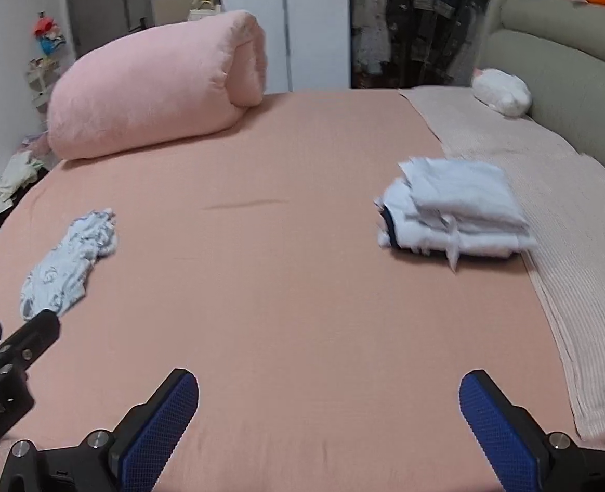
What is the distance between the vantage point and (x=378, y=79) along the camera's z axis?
6.433 ft

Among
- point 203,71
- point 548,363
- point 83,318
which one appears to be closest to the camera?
point 548,363

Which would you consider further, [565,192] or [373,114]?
[373,114]

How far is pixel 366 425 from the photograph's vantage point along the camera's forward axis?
11.93 inches

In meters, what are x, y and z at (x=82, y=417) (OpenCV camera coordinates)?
(-0.310, 0.220, 0.316)

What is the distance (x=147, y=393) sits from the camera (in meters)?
0.348

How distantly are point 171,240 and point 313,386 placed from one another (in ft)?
1.281

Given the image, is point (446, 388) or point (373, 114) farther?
point (373, 114)

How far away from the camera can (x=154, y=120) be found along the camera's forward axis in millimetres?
898

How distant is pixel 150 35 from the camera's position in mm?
848

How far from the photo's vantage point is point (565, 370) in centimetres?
29.4

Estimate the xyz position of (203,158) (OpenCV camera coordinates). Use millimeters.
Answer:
(-275, -246, 841)

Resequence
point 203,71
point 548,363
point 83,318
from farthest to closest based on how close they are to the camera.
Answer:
point 203,71 > point 83,318 > point 548,363

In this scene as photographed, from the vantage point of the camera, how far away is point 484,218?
439 mm

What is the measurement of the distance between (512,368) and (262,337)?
13.10 inches

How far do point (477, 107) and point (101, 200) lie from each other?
1241 mm

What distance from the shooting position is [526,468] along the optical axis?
0.167ft

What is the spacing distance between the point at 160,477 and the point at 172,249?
0.392m

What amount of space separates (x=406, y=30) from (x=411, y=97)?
3.479ft

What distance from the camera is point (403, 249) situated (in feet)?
1.655

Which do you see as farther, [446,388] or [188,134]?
[188,134]

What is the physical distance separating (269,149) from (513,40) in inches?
44.33

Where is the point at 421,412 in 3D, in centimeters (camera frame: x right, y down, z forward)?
(13.2, 18.3, 30.5)
